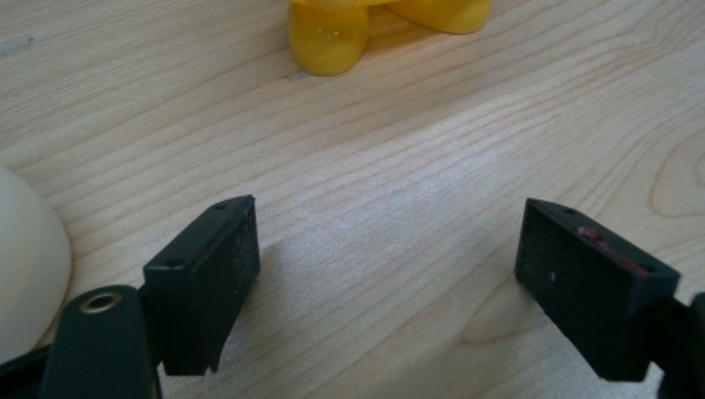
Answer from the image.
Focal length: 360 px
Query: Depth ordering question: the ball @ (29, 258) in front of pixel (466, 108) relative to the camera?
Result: yes
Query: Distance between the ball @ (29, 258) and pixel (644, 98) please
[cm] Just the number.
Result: 20.0
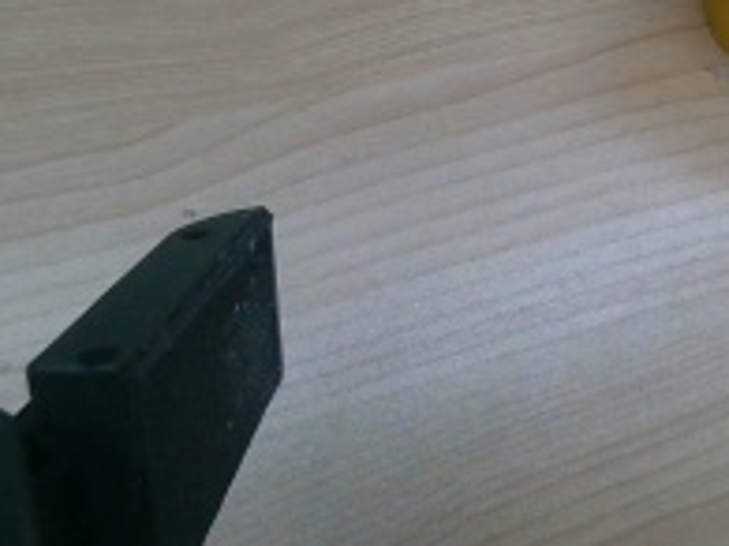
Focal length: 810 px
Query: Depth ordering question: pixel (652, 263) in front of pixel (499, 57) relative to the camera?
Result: yes
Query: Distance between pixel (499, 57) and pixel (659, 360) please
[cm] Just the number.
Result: 9.1
